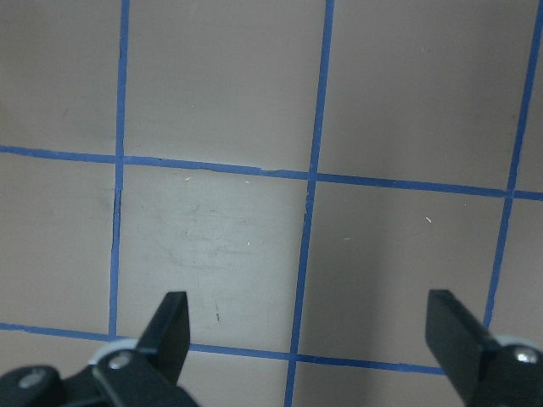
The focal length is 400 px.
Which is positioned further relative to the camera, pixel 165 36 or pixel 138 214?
pixel 138 214

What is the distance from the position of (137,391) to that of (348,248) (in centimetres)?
42.9

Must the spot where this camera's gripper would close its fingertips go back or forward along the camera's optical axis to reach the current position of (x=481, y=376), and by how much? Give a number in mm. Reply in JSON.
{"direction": "back", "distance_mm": 57}

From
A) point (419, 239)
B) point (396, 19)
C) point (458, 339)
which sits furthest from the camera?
point (419, 239)

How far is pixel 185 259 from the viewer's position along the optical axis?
50.6cm

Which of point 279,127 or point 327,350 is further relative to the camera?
point 327,350

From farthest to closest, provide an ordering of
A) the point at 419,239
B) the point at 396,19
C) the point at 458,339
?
1. the point at 419,239
2. the point at 396,19
3. the point at 458,339

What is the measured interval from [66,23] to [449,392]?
2.182 feet

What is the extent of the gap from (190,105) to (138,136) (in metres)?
0.07

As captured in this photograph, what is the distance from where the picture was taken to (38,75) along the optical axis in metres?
0.48

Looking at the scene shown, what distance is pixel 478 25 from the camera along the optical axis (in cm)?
45.6

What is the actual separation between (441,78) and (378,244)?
211 mm

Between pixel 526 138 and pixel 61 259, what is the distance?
0.60 metres

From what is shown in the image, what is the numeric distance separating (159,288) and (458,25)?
1.584 ft

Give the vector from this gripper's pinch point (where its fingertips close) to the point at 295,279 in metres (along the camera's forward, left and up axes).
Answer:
(0.345, -0.010, -0.059)

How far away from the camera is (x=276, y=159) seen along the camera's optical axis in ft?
1.59

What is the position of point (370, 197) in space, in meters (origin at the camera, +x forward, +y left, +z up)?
(0.487, -0.112, 0.006)

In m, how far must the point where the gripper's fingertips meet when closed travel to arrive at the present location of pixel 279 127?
0.34

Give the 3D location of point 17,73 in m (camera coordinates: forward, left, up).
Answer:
(0.481, 0.318, 0.157)

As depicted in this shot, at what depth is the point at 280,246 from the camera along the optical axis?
0.50m

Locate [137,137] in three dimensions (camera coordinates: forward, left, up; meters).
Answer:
(0.487, 0.173, 0.079)

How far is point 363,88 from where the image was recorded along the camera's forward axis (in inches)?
18.50

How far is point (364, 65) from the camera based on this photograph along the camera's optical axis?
0.47m

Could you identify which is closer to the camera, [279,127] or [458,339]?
[458,339]

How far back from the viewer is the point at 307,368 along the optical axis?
0.52 meters

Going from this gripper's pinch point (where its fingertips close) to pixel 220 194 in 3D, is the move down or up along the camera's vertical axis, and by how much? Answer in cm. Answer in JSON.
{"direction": "up", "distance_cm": 4.8}

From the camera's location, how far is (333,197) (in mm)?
489
